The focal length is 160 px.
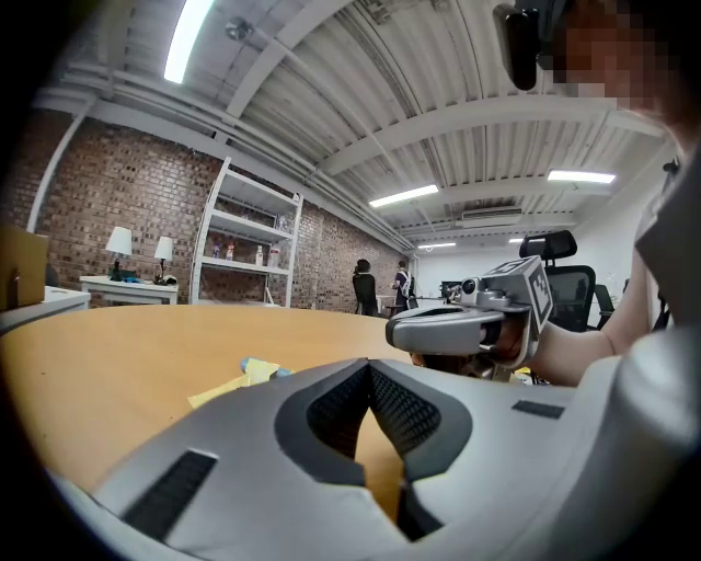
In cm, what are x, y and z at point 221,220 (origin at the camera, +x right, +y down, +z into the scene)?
(-136.4, -52.5, 127.8)

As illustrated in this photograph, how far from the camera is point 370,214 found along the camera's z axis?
336.2 centimetres

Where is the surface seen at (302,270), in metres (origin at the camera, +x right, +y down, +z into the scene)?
(-0.970, -0.077, 2.602)

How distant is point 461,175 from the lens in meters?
2.472

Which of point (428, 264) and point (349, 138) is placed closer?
point (349, 138)

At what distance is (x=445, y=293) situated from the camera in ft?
15.639

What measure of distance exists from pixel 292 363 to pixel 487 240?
18.547 feet

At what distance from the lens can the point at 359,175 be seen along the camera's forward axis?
9.114 feet

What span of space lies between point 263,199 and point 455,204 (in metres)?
3.892

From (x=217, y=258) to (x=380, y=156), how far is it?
2.632 metres

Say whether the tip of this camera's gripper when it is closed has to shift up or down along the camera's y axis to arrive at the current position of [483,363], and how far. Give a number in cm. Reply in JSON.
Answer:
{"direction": "down", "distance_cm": 3.2}

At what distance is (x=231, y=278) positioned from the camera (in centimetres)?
171.6

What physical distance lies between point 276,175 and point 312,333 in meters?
2.693

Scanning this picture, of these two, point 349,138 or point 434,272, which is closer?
point 349,138

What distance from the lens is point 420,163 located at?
236.1 cm

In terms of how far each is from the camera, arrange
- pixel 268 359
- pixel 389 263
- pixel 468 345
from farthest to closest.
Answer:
pixel 389 263 > pixel 268 359 > pixel 468 345

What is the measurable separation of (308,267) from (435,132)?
8.572 feet

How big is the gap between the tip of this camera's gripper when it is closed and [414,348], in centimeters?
3.7

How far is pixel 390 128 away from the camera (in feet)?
5.501

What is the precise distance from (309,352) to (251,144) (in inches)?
99.67

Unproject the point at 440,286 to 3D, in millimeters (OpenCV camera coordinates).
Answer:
(2435, 368, 4855)

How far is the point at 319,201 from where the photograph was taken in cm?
287.1

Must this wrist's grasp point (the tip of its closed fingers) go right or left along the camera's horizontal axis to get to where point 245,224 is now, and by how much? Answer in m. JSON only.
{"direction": "left", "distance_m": 1.143}

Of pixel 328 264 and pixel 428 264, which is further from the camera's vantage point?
pixel 428 264

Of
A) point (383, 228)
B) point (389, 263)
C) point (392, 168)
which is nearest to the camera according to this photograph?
point (392, 168)

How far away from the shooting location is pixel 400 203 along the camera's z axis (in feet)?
11.129

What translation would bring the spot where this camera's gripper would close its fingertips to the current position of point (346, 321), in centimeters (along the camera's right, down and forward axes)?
(-6.7, 12.3, 49.5)
